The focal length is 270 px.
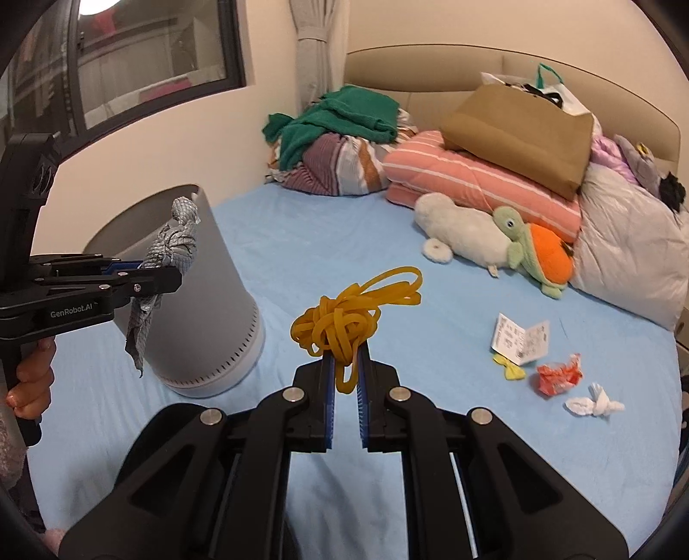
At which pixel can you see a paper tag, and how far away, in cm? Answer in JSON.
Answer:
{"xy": [521, 338], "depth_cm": 40.9}

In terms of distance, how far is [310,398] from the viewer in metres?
0.079

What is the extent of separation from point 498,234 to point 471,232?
69 mm

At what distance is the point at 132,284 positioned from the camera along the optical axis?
0.412ft

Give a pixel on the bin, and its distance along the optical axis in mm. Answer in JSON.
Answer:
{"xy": [203, 302], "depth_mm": 313}

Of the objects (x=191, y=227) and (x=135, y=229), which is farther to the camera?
(x=135, y=229)

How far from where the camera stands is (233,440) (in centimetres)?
6.2

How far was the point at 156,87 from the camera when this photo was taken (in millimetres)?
720

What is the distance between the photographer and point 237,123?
93.4 cm

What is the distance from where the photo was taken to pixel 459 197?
2.083ft

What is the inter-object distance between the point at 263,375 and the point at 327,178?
0.703 meters

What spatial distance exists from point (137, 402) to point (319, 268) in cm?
50.1

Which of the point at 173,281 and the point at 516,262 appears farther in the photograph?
the point at 516,262

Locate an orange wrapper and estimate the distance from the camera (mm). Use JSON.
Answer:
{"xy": [560, 379], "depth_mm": 289}

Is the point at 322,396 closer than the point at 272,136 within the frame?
Yes

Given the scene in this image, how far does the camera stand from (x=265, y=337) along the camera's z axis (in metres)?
0.468

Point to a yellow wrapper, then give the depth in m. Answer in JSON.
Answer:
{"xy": [510, 371], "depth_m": 0.357}

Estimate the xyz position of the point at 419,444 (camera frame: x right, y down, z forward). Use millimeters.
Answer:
(19, 42, 56)

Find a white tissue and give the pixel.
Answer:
[597,405]

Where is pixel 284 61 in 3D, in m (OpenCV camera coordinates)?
(-0.278, -1.009, 0.918)

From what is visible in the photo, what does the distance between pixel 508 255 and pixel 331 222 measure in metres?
0.499

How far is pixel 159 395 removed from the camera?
0.366 m
